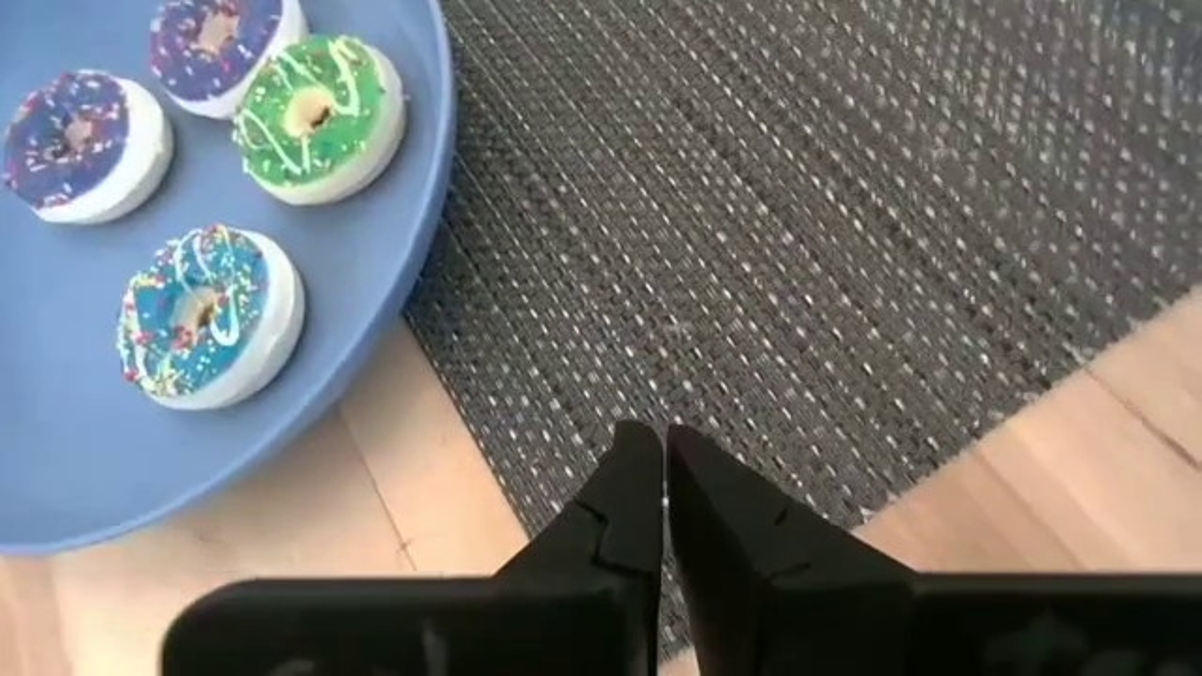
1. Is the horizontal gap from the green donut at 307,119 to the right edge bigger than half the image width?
Yes.
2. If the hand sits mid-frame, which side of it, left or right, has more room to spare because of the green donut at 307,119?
Right.
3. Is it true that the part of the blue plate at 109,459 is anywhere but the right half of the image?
Yes.
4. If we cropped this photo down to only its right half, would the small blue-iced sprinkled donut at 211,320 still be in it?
No.
